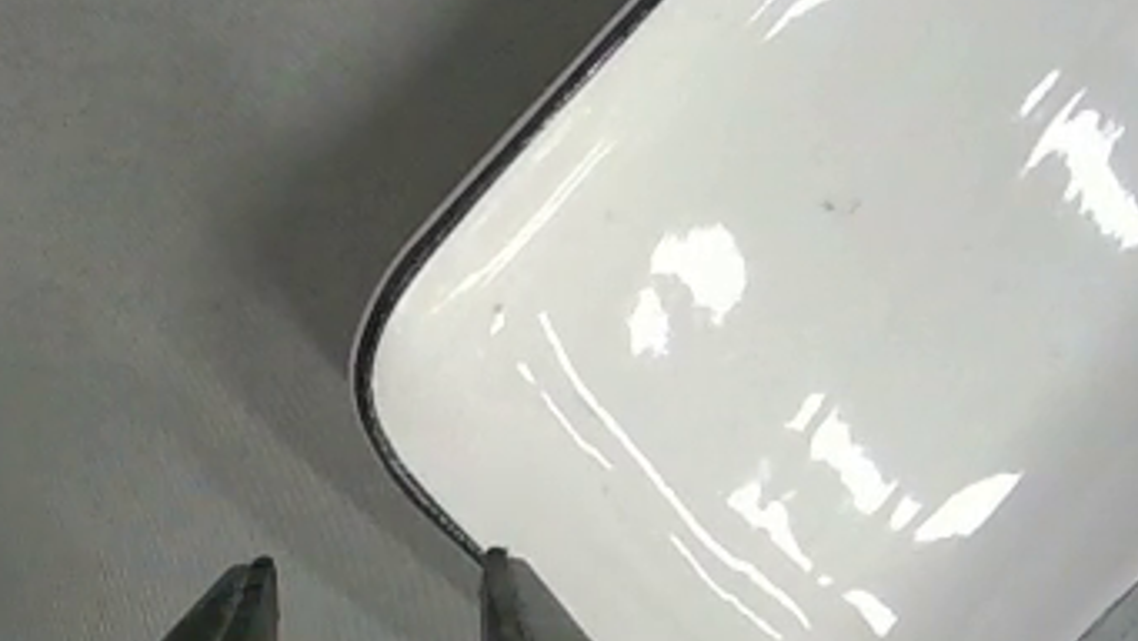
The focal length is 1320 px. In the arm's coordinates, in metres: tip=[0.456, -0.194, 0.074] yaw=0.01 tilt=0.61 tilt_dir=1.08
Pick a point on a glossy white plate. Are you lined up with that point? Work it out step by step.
Glossy white plate: at (989, 185)
Spot straight below the gripper: (261, 428)
Offset right in the image ≈ 0.127 m
Offset up in the image ≈ 0.031 m
Image right, in the arm's axes = (cos(yaw), sin(yaw)) = (cos(0.01), sin(0.01)) = (1.000, 0.010)
Image up, in the arm's axes = (-sin(yaw), cos(yaw)) = (-0.010, 1.000)
Move = offset right × image right + offset up × image up = 0.127 × (1.000, 0.010) + 0.031 × (-0.010, 1.000) = (0.127, 0.032) m
Goal = tip + move = (0.456, -0.194) + (0.127, 0.032) = (0.583, -0.162) m
Length of the move = √(0.127² + 0.032²) = 0.131 m
Lined up (within 0.02 m)? 0.131 ≥ 0.02, so no
